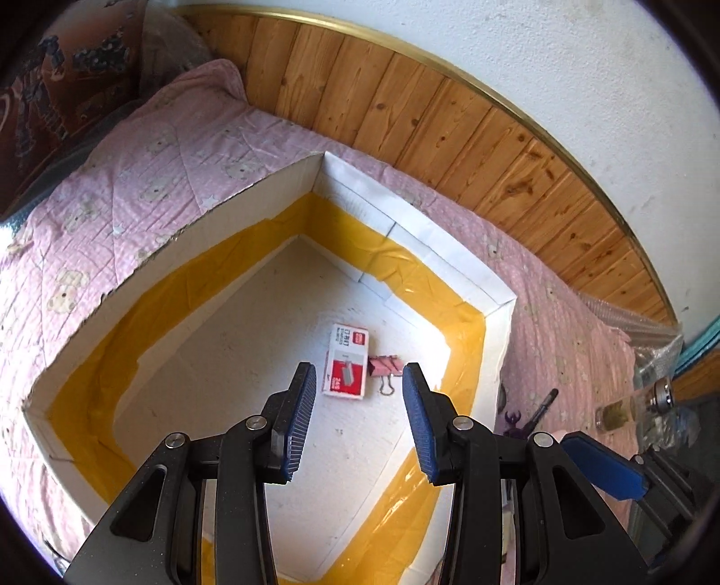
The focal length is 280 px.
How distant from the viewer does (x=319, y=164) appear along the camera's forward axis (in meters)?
0.23

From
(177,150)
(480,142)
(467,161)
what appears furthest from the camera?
(467,161)

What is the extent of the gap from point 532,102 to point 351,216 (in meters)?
0.39

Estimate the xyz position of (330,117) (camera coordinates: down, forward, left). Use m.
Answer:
(-0.340, 0.441, 0.049)

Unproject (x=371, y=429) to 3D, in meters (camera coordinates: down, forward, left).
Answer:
(0.122, 0.238, -0.014)

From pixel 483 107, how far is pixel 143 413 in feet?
1.95

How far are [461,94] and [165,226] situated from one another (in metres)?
0.47

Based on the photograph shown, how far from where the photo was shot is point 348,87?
1.265 feet

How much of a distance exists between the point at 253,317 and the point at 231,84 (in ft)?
1.62

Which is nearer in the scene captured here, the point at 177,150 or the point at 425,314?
the point at 425,314

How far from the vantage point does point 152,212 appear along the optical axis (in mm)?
263

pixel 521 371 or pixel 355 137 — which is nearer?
pixel 521 371

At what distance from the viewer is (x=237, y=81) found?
0.39 metres

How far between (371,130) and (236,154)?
24.4cm

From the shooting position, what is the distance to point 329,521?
0.18 metres

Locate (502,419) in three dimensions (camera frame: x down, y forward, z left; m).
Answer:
(0.152, 0.291, -0.184)

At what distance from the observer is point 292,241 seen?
311 mm

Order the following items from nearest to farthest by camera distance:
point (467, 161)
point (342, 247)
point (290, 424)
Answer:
1. point (290, 424)
2. point (342, 247)
3. point (467, 161)

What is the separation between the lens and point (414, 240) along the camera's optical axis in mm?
241

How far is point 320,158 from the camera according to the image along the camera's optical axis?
0.737ft

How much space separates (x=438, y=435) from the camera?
0.07m

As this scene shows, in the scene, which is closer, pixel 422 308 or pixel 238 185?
pixel 422 308

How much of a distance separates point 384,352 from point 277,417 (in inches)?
8.34
